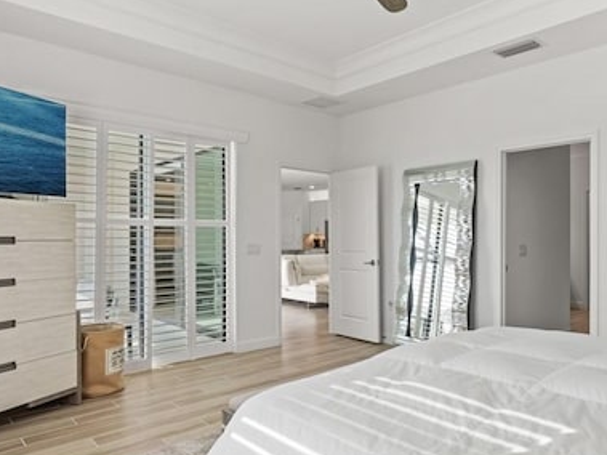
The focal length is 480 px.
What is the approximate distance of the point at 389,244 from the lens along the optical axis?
5.39 m

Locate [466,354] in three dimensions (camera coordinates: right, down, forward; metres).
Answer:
(0.69, 0.54, 1.94)

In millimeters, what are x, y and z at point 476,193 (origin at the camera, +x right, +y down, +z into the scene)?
(1697, -336, 4476)

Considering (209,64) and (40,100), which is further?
(209,64)

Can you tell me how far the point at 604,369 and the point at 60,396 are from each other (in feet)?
11.3

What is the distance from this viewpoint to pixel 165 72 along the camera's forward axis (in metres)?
4.64

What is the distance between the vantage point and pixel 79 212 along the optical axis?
165 inches

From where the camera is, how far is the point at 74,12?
3.59m

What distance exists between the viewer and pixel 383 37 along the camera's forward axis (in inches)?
166

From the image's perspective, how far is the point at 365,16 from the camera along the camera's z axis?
3828 mm

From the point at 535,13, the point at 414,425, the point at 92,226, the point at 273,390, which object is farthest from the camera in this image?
the point at 92,226

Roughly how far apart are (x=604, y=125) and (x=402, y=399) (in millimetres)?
3229

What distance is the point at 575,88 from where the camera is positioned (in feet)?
12.2

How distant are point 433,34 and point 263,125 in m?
2.09

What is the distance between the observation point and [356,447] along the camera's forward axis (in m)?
1.21

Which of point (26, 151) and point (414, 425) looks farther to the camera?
point (26, 151)

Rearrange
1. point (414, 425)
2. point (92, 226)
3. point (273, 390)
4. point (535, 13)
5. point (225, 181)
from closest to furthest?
point (414, 425), point (273, 390), point (535, 13), point (92, 226), point (225, 181)

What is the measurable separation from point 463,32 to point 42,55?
11.0 feet

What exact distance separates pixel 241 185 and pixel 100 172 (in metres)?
1.34

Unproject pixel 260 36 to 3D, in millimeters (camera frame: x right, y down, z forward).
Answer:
(-359, -1691, 4307)

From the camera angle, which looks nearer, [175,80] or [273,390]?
[273,390]

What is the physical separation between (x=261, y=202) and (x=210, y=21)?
190 cm

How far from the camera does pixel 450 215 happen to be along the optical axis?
184 inches
